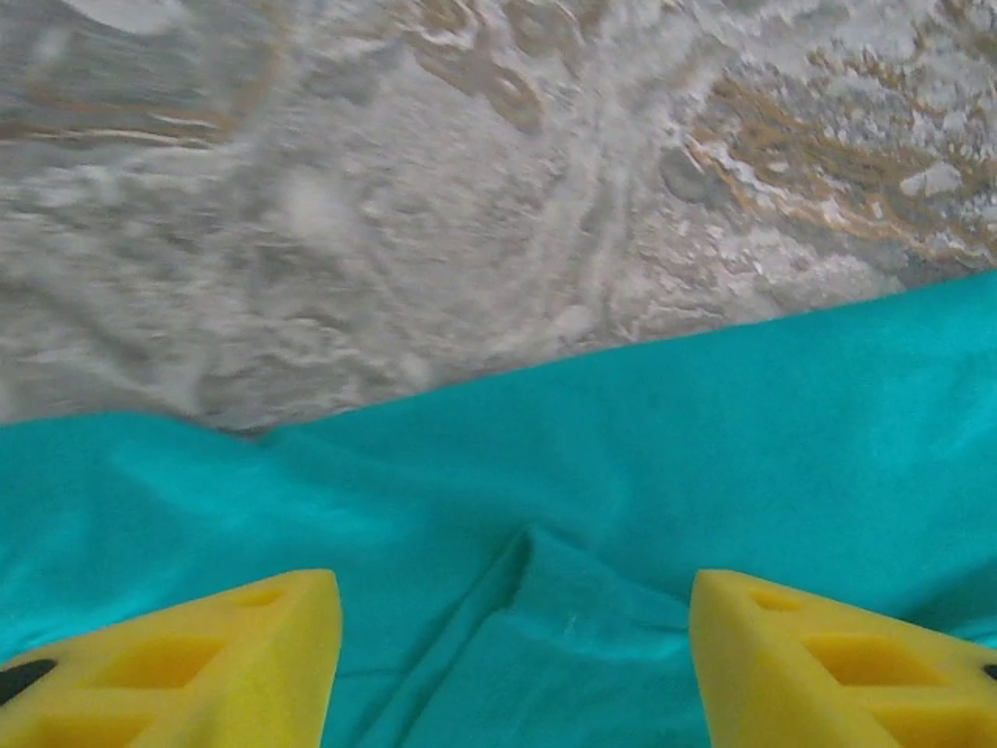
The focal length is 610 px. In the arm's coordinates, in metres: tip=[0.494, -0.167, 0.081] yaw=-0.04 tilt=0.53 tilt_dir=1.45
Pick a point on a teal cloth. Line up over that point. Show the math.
Teal cloth: pixel (517, 525)
Spot straight below the gripper: (506, 555)
Offset right in the image ≈ 0.003 m
Offset up in the image ≈ 0.005 m
Image right, in the arm's axes = (cos(yaw), sin(yaw)) = (cos(-0.04), sin(-0.04)) = (0.999, -0.040)
Image up, in the arm's axes = (-sin(yaw), cos(yaw)) = (0.040, 0.999)
Move = offset right × image right + offset up × image up = 0.003 × (0.999, -0.040) + 0.005 × (0.040, 0.999) = (0.003, 0.005) m
New position = tip + move = (0.494, -0.167) + (0.003, 0.005) = (0.497, -0.162) m
Distance to move = √(0.003² + 0.005²) = 0.006 m
Lined up before moving (within 0.02 m)? 0.006 < 0.02, so yes
